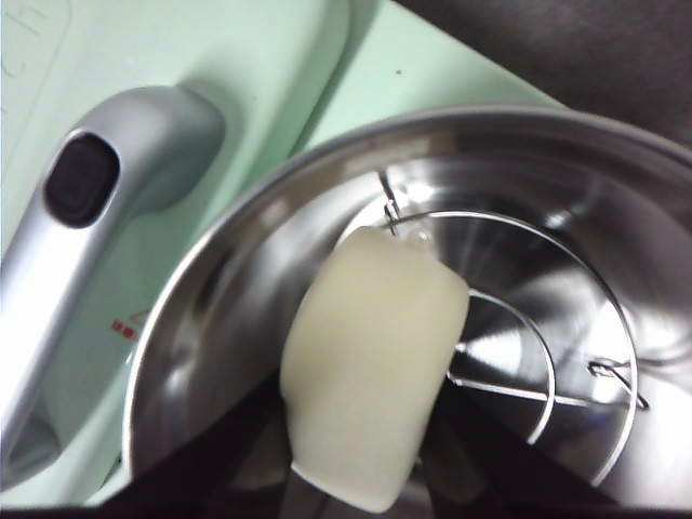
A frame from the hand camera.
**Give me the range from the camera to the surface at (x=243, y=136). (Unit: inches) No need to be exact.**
about 6 inches

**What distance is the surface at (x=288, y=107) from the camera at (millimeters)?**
about 156 millimeters

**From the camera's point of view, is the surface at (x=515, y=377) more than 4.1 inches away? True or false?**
true

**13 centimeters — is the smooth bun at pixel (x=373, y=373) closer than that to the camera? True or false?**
true

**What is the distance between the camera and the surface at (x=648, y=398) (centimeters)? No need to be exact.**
about 15 centimeters

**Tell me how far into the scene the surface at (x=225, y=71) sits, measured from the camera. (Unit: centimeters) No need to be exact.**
about 15 centimeters

